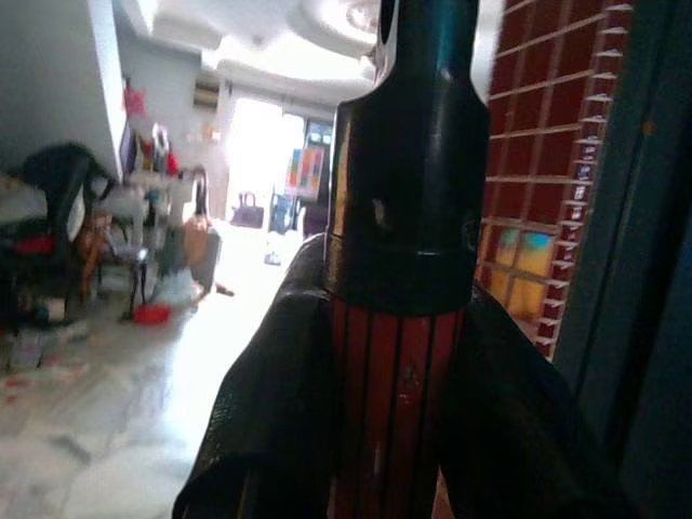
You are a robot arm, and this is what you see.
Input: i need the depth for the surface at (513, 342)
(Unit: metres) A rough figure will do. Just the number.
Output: 0.06
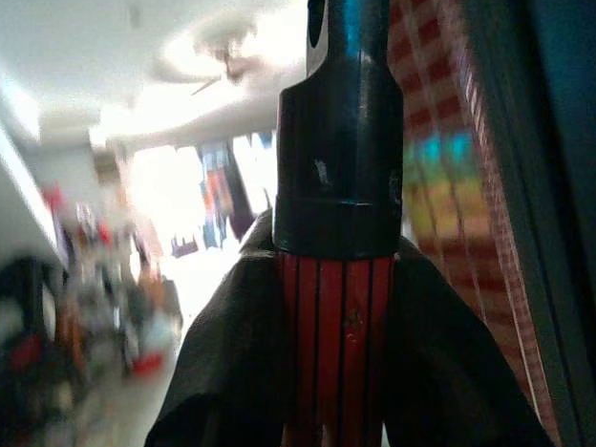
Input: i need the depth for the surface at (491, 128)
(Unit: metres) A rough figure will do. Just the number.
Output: 0.47
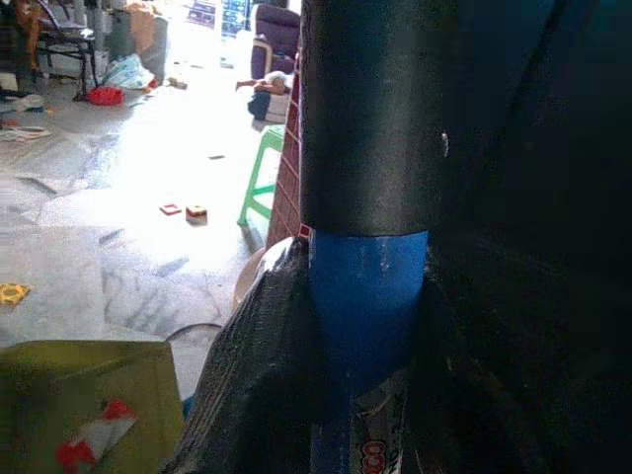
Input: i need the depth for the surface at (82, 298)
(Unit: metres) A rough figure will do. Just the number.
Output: 1.08
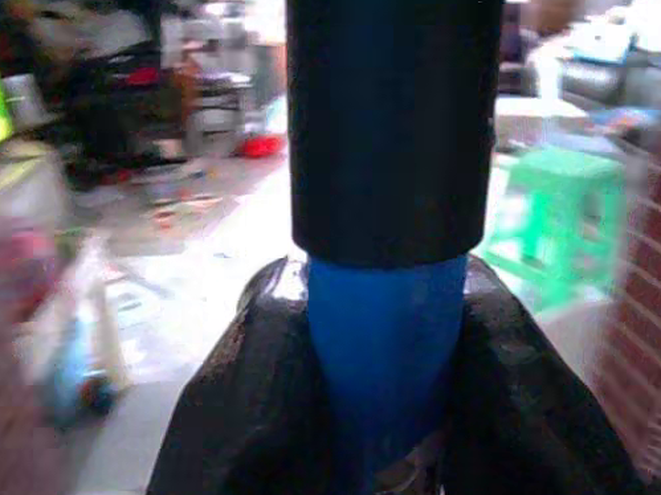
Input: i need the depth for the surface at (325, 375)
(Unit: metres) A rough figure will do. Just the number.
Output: 0.07
